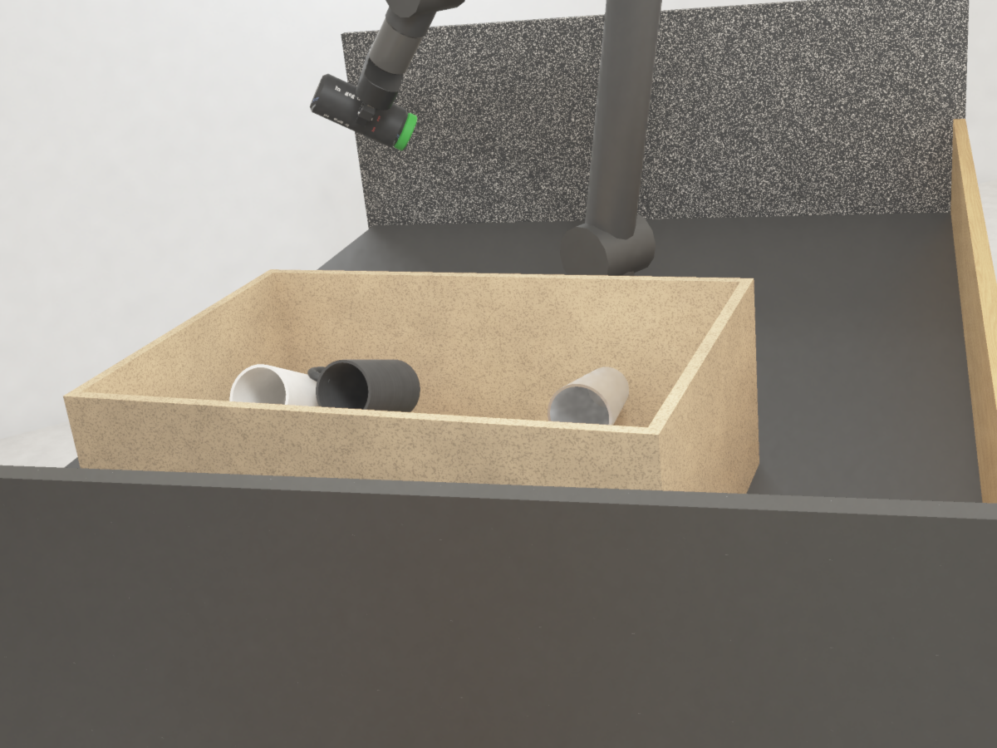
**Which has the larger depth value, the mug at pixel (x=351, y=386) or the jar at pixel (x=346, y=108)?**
the jar

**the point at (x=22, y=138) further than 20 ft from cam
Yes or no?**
no

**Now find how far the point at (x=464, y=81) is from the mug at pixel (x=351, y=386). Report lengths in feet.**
3.8 ft

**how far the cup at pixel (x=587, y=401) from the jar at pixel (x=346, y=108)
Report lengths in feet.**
2.3 ft

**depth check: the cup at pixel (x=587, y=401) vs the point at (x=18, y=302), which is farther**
the point at (x=18, y=302)

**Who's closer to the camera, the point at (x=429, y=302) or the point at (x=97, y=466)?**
the point at (x=97, y=466)

